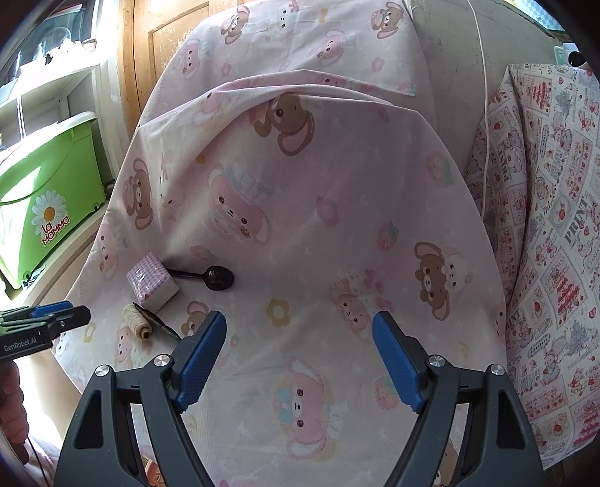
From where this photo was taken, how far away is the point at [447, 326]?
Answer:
20.2 cm
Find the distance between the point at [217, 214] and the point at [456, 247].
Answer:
24.3 cm
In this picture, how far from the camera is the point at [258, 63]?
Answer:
28.5 cm
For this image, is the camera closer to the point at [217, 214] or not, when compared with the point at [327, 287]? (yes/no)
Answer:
yes
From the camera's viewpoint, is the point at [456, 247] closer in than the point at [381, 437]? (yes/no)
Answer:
no
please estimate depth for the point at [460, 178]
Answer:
16.7 cm
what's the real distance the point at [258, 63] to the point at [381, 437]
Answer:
50.7 cm
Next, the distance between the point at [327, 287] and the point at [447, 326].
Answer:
14.3 cm
